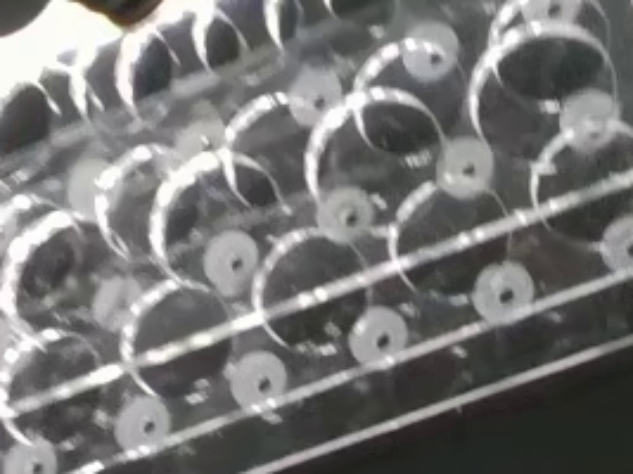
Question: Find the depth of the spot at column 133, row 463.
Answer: About 27.6 centimeters.

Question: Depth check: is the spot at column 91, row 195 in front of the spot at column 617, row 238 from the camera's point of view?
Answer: No.

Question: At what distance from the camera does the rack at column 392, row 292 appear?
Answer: About 26.3 centimeters.

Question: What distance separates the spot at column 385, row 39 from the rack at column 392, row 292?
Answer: About 5.1 centimeters.

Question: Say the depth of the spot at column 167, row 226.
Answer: About 28.6 centimeters.

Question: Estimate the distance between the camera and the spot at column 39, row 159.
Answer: About 30.4 centimeters.

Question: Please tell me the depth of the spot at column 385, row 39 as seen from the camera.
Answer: About 28.0 centimeters.

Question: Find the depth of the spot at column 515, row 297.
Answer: About 25.5 centimeters.

